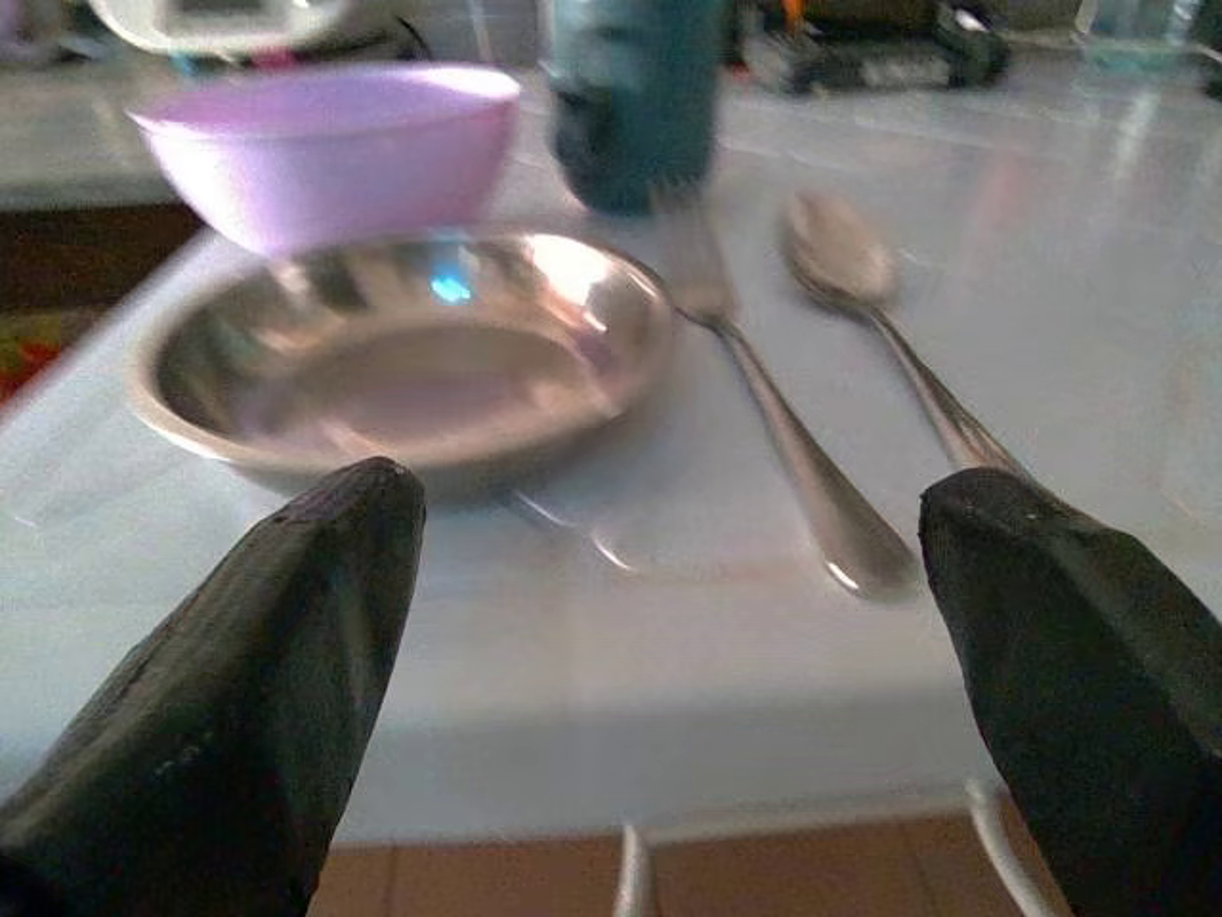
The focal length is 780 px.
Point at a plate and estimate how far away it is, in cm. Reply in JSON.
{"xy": [403, 352], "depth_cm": 24.9}
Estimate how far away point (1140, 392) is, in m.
0.23
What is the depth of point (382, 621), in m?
0.09
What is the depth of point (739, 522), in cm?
17.9
